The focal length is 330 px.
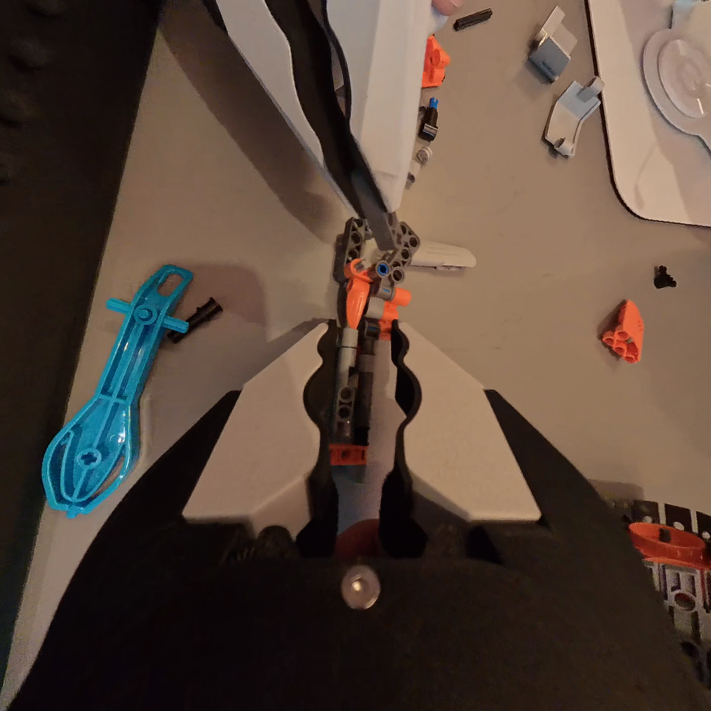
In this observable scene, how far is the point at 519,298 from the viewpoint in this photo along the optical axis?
196 mm

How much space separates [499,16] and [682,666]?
12.52 inches

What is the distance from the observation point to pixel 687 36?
265mm

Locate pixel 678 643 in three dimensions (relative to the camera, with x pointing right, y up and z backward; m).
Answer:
(0.046, -0.041, -0.046)

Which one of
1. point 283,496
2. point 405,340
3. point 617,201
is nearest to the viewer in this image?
point 283,496

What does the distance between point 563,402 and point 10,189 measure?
0.27 m

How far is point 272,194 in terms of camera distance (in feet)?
0.53

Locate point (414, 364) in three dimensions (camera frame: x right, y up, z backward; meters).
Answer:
(0.018, -0.003, -0.104)

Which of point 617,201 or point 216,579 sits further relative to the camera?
point 617,201

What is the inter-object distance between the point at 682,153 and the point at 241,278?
34.1 cm

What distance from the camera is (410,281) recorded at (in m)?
0.18

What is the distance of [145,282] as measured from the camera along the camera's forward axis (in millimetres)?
130

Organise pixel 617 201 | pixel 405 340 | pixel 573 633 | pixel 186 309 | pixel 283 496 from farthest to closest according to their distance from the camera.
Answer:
pixel 617 201 → pixel 186 309 → pixel 405 340 → pixel 283 496 → pixel 573 633

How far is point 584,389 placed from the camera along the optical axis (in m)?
0.20

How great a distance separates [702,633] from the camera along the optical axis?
11.4 cm

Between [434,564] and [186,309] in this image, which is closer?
[434,564]

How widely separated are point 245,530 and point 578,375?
0.21m

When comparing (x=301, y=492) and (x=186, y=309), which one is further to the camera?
(x=186, y=309)

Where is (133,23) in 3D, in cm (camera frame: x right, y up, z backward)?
(-9.1, 13.6, -14.0)

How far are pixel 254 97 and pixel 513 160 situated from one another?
0.15 metres

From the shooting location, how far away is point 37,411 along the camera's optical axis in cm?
11.7

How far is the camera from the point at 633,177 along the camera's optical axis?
23.2cm

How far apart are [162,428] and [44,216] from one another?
8.5 cm
